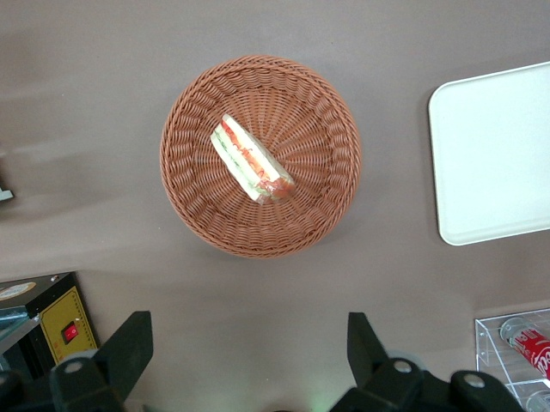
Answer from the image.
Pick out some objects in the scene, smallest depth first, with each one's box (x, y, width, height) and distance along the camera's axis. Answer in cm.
wrapped sandwich: [211, 114, 85, 90]; 42.5 cm
black and yellow machine: [0, 272, 98, 110]; 49.7 cm
brown wicker basket: [161, 56, 200, 202]; 50.8 cm
white plastic tray: [429, 62, 121, 183]; 52.3 cm
clear plastic container: [475, 309, 75, 99]; 61.9 cm

